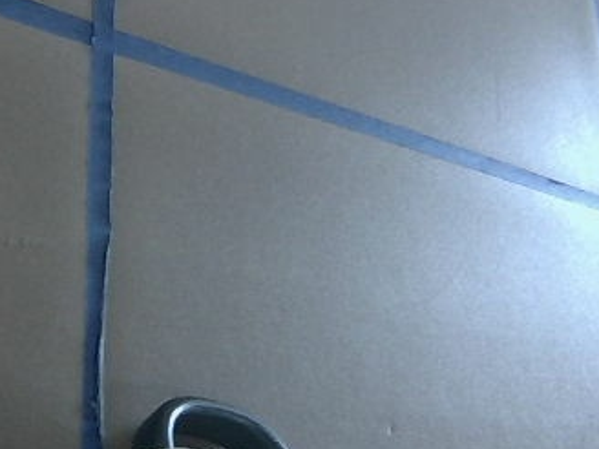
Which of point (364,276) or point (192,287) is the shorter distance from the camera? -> point (192,287)
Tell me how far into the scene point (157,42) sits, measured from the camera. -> around 32.1 cm
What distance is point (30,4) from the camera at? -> around 28.3 cm
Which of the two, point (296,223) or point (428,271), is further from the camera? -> point (428,271)
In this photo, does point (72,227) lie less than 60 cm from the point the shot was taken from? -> yes
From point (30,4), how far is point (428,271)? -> around 21.8 cm
